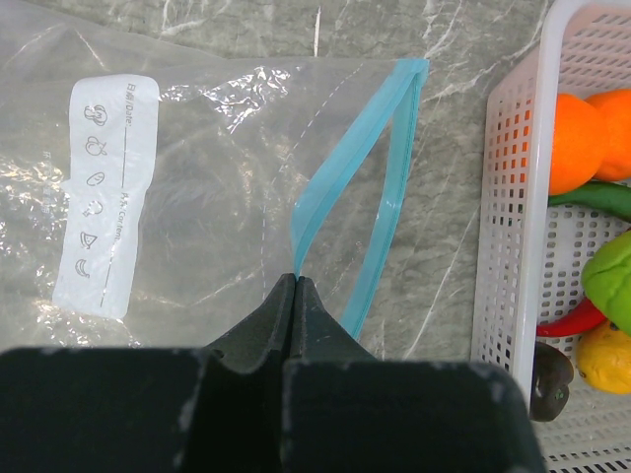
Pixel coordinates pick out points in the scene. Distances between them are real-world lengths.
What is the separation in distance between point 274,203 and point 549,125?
0.622ft

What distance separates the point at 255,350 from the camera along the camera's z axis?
0.079 meters

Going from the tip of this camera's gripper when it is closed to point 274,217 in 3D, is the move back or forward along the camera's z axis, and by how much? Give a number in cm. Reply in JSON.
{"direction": "forward", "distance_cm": 15.2}

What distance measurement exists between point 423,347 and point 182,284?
215 millimetres

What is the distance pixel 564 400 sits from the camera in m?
0.311

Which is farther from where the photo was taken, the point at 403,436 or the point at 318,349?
the point at 318,349

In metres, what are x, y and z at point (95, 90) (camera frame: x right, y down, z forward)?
(-0.150, -0.102, 0.262)

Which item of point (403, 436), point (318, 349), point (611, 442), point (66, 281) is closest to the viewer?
point (403, 436)

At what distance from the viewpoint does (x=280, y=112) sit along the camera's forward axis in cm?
29.3

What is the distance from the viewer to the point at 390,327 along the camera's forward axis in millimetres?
337

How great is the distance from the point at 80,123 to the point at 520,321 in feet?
1.052

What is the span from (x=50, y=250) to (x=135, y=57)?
0.148 meters

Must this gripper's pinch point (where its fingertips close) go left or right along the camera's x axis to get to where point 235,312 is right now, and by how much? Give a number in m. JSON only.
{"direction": "left", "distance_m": 0.056}

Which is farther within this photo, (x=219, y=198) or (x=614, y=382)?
(x=614, y=382)

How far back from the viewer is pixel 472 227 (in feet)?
1.128

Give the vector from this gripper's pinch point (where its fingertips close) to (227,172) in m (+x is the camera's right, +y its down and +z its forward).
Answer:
(-0.059, -0.067, 0.141)

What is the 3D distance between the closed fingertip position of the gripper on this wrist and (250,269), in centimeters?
16.0

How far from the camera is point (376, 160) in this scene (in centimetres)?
31.6

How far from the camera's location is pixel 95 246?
0.275 metres

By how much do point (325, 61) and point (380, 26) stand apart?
0.178 feet

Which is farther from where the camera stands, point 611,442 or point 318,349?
point 611,442

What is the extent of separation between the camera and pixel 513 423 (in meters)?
0.030

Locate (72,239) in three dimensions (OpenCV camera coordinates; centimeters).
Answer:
(-17.1, 0.1, 27.1)

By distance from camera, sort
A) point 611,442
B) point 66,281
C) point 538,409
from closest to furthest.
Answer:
point 66,281 → point 538,409 → point 611,442

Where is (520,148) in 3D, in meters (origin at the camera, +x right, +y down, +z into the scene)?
(0.141, -0.062, 0.261)

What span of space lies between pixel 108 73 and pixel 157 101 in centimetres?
3.6

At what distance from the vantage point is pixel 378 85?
30.6 centimetres
